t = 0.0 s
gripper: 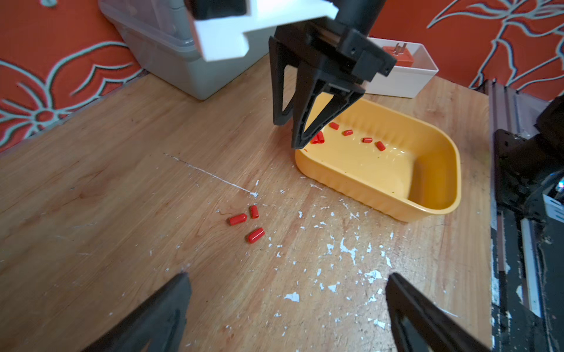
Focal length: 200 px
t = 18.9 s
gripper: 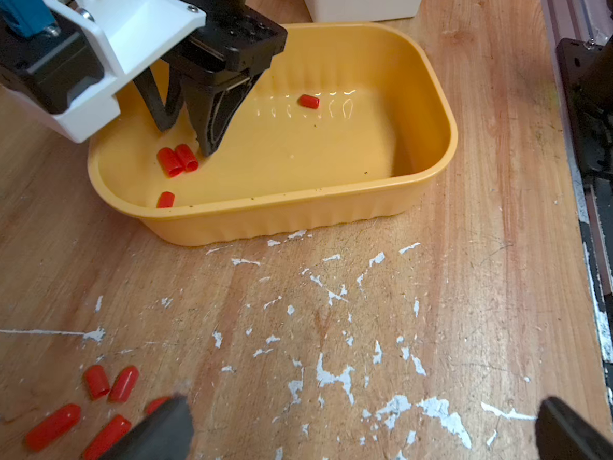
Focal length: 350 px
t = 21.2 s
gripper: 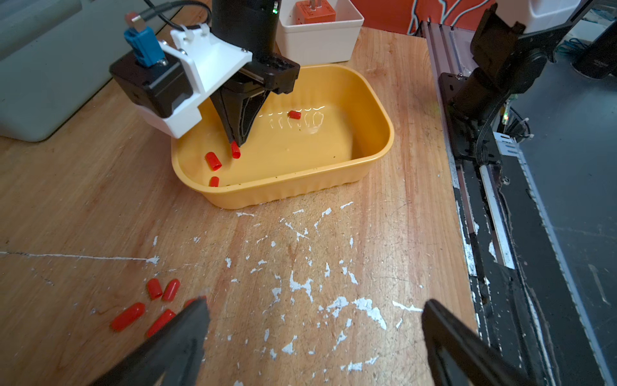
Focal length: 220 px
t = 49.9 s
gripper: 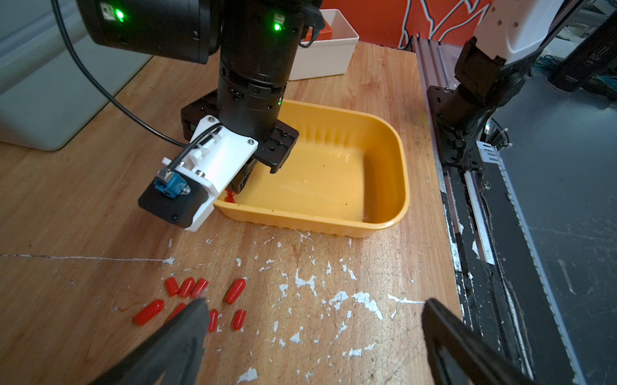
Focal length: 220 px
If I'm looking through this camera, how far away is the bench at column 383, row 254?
Maybe 11.0 in.

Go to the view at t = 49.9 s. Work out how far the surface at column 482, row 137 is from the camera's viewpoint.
About 16.4 in.

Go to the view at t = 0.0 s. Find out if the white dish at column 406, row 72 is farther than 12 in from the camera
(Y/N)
Y

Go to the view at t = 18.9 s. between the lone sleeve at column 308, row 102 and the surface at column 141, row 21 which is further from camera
The lone sleeve at column 308, row 102 is further.

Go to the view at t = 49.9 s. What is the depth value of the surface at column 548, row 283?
Roughly 11.2 in.

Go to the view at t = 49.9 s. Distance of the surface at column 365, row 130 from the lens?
About 13.0 in from the camera.

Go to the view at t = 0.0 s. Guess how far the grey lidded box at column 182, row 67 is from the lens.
The depth is 13.5 in.

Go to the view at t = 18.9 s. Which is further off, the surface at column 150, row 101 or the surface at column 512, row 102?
The surface at column 512, row 102 lies farther out.

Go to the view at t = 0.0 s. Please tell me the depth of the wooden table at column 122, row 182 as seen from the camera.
I'd say 11.8 in.

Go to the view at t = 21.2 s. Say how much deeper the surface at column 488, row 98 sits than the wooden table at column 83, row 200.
It's 2.9 in deeper.

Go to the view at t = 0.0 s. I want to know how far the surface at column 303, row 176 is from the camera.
About 13.2 in.

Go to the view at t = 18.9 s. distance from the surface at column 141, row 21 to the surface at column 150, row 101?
Roughly 2.8 in in a straight line.

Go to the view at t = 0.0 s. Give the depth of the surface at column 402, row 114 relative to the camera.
That's 13.5 in.

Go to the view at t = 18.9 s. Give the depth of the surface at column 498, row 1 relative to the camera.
About 17.0 in from the camera.

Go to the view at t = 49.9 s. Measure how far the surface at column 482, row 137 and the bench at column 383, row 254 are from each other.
Straight line: 12.7 in.

